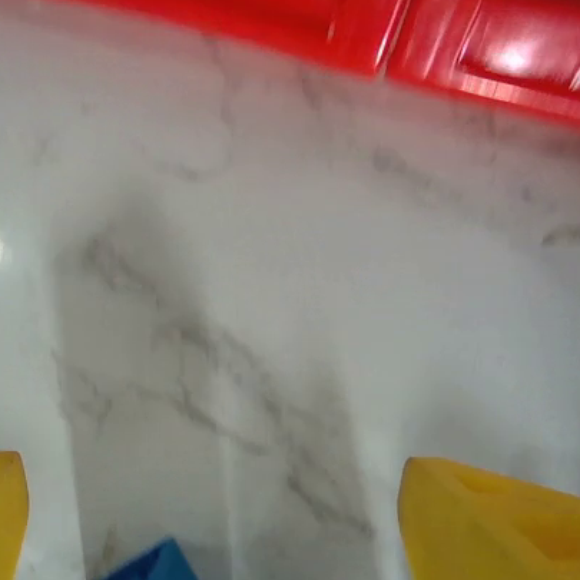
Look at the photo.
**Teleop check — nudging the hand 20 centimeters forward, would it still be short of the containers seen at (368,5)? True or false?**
false

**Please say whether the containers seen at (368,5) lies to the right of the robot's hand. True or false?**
true

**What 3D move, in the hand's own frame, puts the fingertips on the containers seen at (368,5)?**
3.8 centimeters right; 7.3 centimeters up; 8.4 centimeters forward

